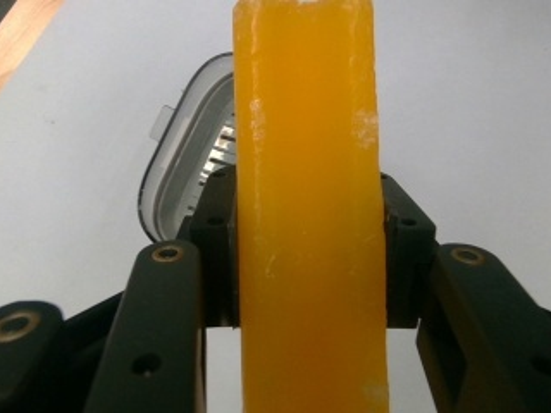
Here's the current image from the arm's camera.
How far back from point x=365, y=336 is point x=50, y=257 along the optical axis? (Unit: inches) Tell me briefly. Approximately 6.9 inches.
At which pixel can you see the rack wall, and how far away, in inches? I don't see the rack wall anywhere in the frame.
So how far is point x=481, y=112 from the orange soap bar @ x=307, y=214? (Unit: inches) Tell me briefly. roughly 8.9 inches
